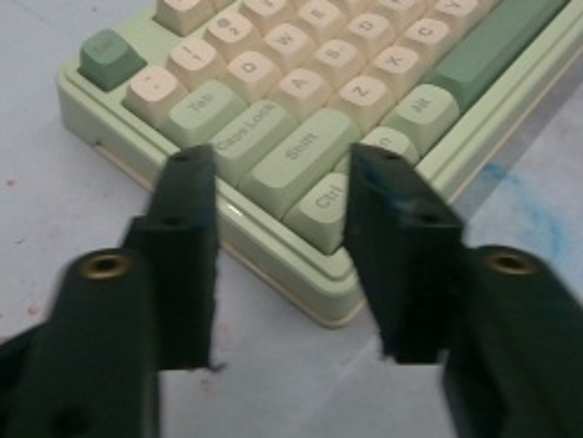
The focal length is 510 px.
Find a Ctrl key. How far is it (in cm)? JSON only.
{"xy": [111, 62], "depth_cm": 18.1}
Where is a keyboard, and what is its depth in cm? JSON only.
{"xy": [392, 43], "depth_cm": 18.5}
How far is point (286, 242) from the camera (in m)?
0.148
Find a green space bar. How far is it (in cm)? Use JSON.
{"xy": [476, 62], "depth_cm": 17.1}
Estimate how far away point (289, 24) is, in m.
0.190
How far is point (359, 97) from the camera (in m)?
0.166
